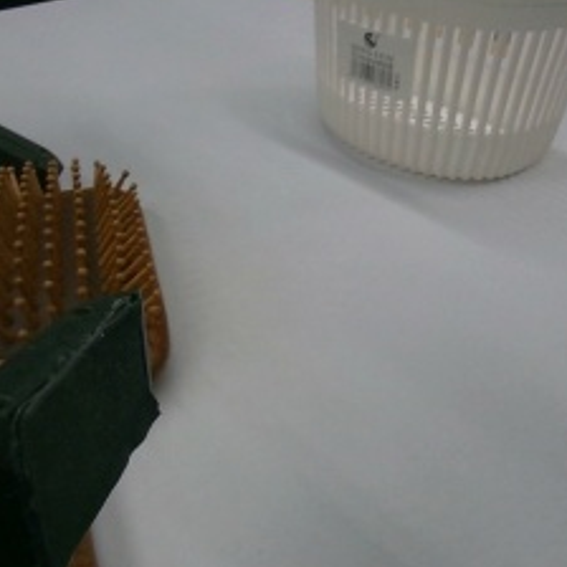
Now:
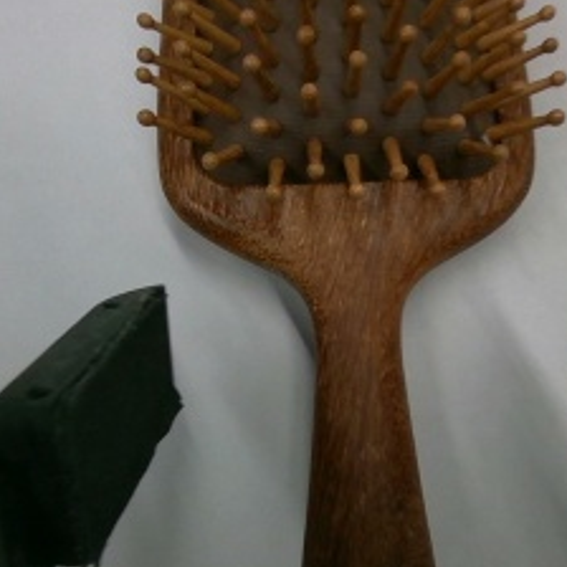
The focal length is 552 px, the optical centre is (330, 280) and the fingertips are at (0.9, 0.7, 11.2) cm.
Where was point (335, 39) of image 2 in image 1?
[24, 314]
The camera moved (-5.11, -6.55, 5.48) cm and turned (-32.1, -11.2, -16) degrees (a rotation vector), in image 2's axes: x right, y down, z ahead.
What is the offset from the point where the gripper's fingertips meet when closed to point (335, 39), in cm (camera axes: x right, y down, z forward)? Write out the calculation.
Match in image 1: (24, 314)
Lens distortion: small
With the camera's turn undone = (24, 314) rotated by (32.1, 11.2, 16) degrees = (163, -90)
Disparity in x = 163 - 335 = -172 px
Pixels from centre = 163 - 330 = -167 px
Depth = (focal length · move right - pixels from centre · move ahead) / disparity = (552 · (-5.11) - (-167) · 5.48) / (-172) = (-2820.72 - (-915.16)) / (-172) = -1905.56 / (-172) = 11.1 cm
Right of the camera = (x - centre x) · depth / focal length = (335 - 330) · 11.1 / 552 = 0.1 cm
Down from the camera = (y - centre y) · depth / focal length = (39 - 280) · 11.1 / 552 = -4.8 cm
Offset = (right, down, depth) - fingertips = (0.1, -4.8, 11.1) - (0.9, 0.7, 11.2) = (-0.8, -5.5, -0.1) cm
If I closed now, would that point be between the fingertips? no
